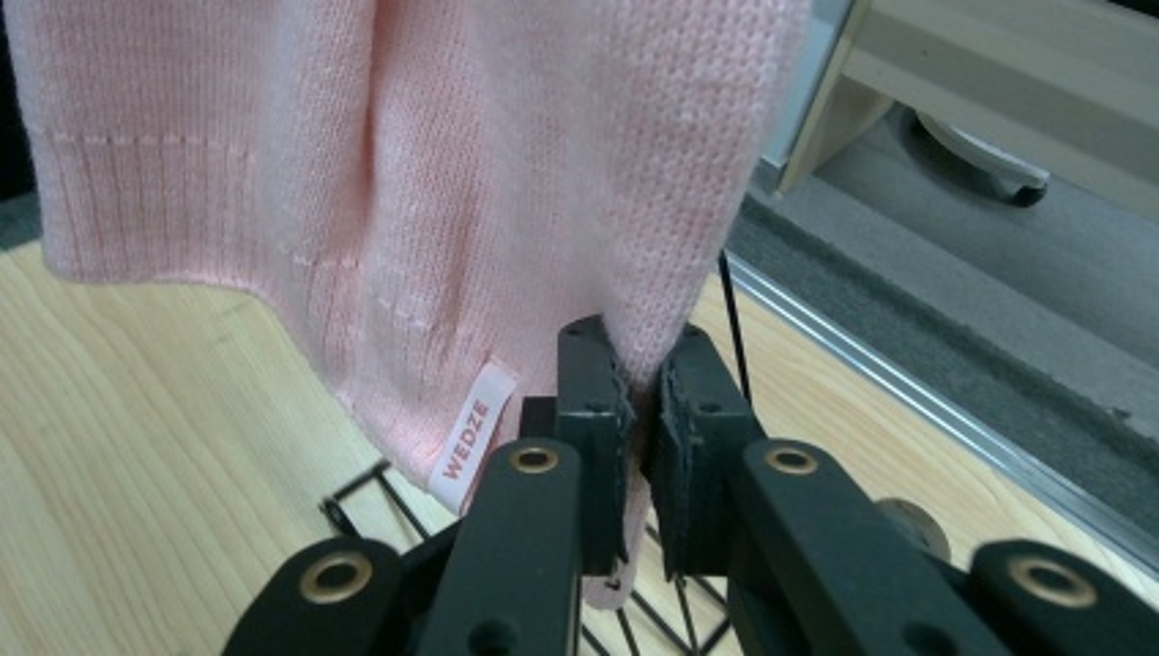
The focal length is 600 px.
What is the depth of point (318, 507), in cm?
32.3
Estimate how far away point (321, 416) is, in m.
0.357
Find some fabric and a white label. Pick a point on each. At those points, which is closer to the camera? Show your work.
Fabric: pixel (449, 170), depth ≈ 14.6 cm
White label: pixel (468, 441), depth ≈ 16.9 cm
Comparison: 14.6 < 16.9
Answer: fabric
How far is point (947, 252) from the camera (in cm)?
136.9
